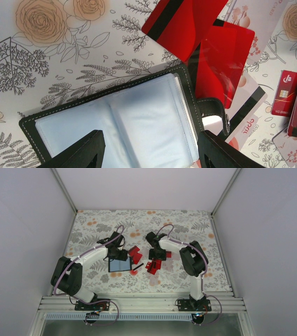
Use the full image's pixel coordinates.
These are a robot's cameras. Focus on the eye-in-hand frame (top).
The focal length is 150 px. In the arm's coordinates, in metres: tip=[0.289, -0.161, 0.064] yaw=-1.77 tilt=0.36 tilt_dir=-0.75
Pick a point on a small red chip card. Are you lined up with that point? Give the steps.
Small red chip card: at (285, 92)
Spot straight below the gripper: (142, 114)
Gap right in the picture: about 0.171 m
Gap up in the picture: about 0.009 m
Picture right, in the arm's axes = (cos(yaw), sin(yaw)) = (cos(-1.77), sin(-1.77)) = (-0.198, -0.980)
Picture up, in the arm's axes = (-sin(yaw), cos(yaw)) = (0.980, -0.198)
Move = gap right * picture right + gap up * picture up = 0.171 * (-0.198, -0.980) + 0.009 * (0.980, -0.198) = (-0.025, -0.169) m
Target = tip + move = (0.289, -0.161) + (-0.025, -0.169) = (0.264, -0.330) m
Length of the move = sqrt((-0.025)^2 + (-0.169)^2) = 0.171 m
Lined up (within 0.02 m)? 0.171 >= 0.02, so no
